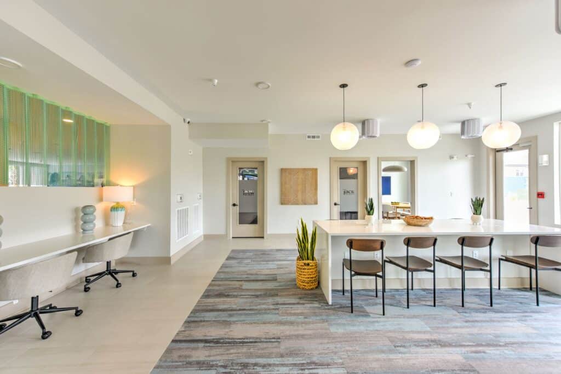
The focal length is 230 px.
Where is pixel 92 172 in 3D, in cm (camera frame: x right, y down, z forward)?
(-291, -22, 354)

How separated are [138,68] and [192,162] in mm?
2738

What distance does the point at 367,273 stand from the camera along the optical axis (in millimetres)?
2365

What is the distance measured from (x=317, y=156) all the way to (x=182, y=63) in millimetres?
4027

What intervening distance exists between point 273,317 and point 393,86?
331 cm

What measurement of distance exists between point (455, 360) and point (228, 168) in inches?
210

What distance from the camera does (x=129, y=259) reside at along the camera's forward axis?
13.2 ft

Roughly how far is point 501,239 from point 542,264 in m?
0.47

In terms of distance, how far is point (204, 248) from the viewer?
5.11m

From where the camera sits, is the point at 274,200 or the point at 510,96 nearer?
the point at 510,96

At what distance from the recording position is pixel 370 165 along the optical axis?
5.98 meters

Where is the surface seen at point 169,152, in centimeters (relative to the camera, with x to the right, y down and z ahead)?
(-198, -61, 404)

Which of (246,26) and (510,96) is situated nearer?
(246,26)

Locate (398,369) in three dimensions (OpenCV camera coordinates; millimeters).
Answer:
(877, 1365, 1701)

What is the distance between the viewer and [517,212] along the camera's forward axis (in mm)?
5156

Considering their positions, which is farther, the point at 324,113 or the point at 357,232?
the point at 324,113

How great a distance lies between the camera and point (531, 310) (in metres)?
2.51

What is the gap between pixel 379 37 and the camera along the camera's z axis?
6.91 feet

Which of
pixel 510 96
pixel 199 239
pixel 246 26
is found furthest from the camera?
pixel 199 239

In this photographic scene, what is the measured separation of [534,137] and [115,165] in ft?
26.6

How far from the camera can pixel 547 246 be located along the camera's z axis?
8.29ft

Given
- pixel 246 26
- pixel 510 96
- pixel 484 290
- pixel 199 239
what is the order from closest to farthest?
pixel 246 26, pixel 484 290, pixel 510 96, pixel 199 239

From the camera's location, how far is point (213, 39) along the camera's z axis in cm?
215
